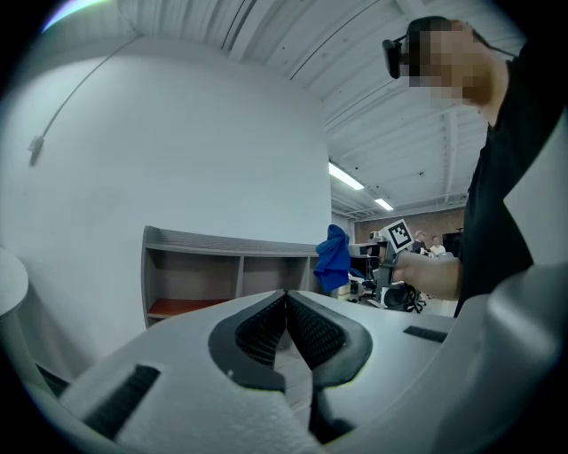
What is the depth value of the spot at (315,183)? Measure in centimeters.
~90.1 cm.
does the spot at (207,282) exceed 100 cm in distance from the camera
No.
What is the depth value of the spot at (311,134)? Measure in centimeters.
~96.2 cm.
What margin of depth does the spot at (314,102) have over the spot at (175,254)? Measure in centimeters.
~68.9 cm.
